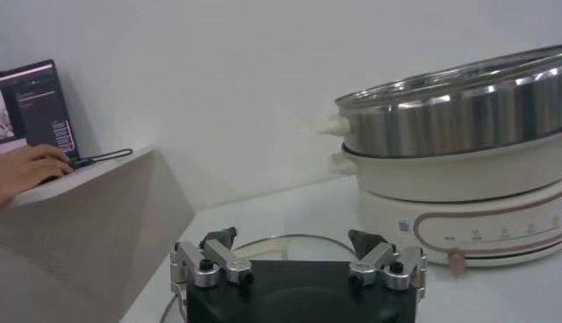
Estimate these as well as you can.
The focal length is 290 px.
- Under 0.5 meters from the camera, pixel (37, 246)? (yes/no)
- No
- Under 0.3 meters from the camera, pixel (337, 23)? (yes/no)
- No
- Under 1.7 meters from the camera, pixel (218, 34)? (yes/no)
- Yes
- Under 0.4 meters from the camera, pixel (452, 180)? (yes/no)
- Yes
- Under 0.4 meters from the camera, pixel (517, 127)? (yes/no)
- Yes
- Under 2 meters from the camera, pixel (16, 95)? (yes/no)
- Yes
